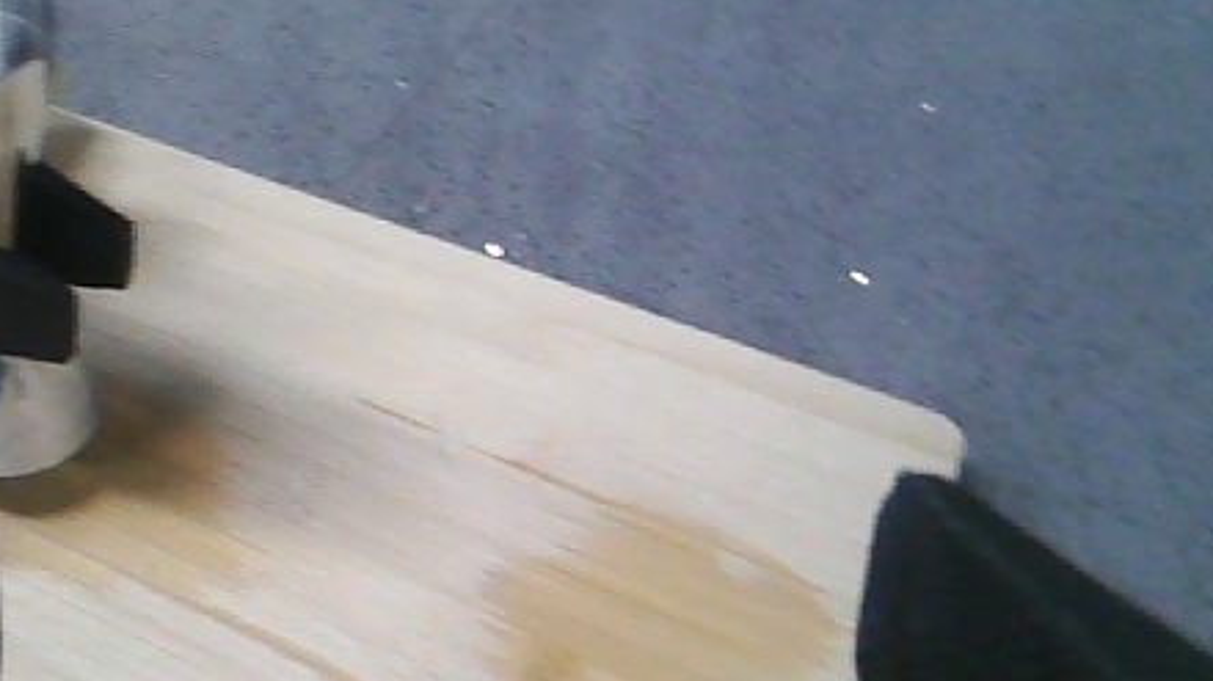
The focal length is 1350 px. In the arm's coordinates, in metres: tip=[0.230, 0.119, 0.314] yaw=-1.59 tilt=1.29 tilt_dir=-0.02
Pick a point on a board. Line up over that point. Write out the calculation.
Board: pixel (646, 613)
Going straight down, the gripper lands: below the image
Gap right in the image ~ 0.044 m
Gap up in the image ~ 0.125 m
Image right, in the arm's axes = (cos(yaw), sin(yaw)) = (cos(-1.59), sin(-1.59)) = (-0.019, -1.000)
Image up, in the arm's axes = (-sin(yaw), cos(yaw)) = (1.000, -0.019)
Move = gap right * image right + gap up * image up = 0.044 * (-0.019, -1.000) + 0.125 * (1.000, -0.019) = (0.124, -0.046) m
Target = tip + move = (0.230, 0.119) + (0.124, -0.046) = (0.354, 0.073) m
Length of the move = sqrt(0.124**2 + (-0.046)**2) = 0.132 m
Lined up already (within 0.02 m)? 0.132 >= 0.02, so no
